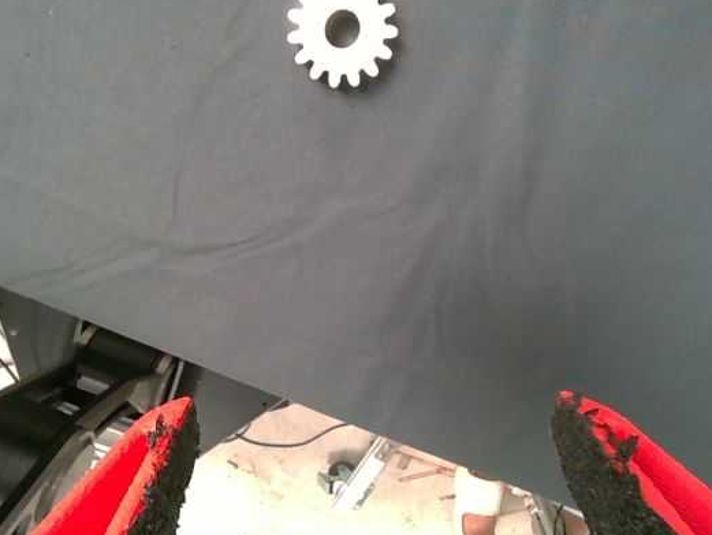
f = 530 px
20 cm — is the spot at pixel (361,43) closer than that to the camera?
no

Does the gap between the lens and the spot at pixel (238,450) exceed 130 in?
no

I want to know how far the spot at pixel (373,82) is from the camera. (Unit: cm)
27.7 cm

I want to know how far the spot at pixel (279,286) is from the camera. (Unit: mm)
312 mm

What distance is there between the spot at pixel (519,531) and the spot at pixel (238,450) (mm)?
801 mm

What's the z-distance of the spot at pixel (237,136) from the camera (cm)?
28.6 cm

